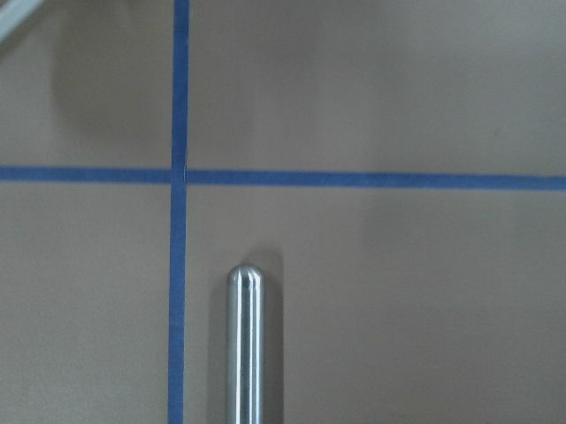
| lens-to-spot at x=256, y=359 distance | 25.3 cm |
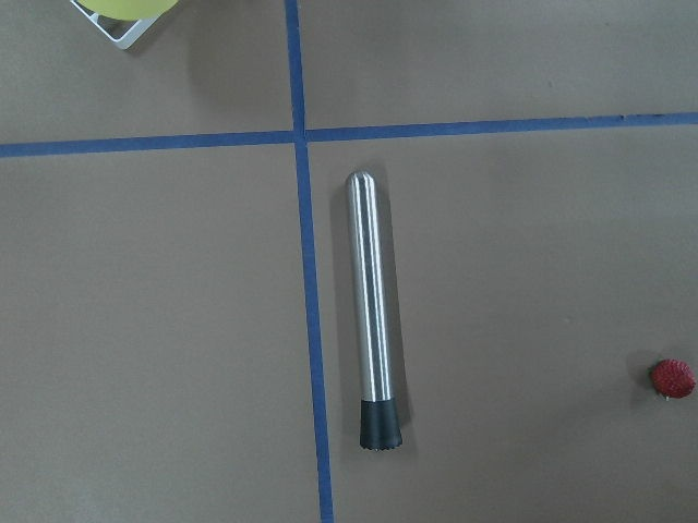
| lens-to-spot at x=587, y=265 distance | 41.4 cm |
